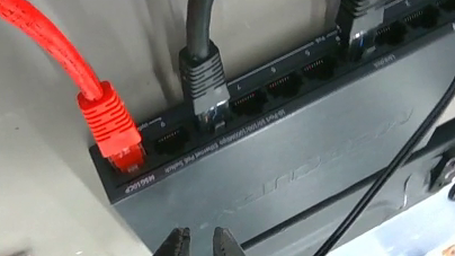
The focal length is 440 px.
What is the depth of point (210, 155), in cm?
14.9
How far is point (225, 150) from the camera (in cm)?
15.1
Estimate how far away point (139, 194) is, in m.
0.15
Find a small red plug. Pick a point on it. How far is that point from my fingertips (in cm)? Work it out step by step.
Where the fingertips would meet: pixel (201, 239), depth ~ 14.9 cm
Small red plug: pixel (116, 133), depth ~ 13.3 cm
Forward = object depth - fingertip depth = 13.3 - 14.9 = -1.6 cm
Right of the fingertips ~ -2.6 cm
Down from the fingertips ~ -3.4 cm
Distance = sqrt(forward**2 + right**2 + down**2) = sqrt((-1.6)**2 + (-2.6)**2 + (-3.4)**2) = 4.6 cm
